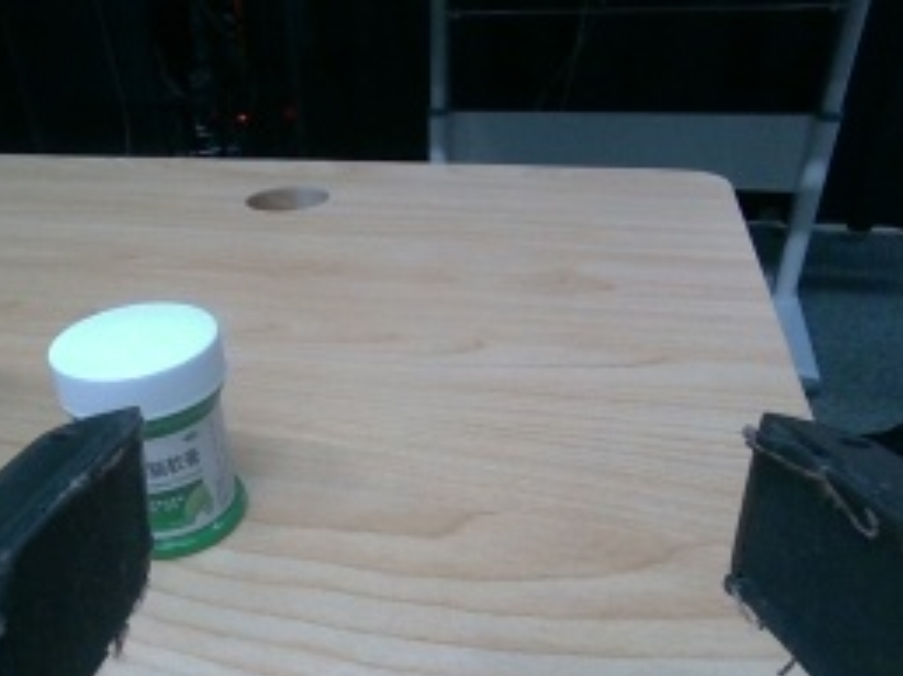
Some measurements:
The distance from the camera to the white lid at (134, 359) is 17 cm.
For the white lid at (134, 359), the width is 4 cm.
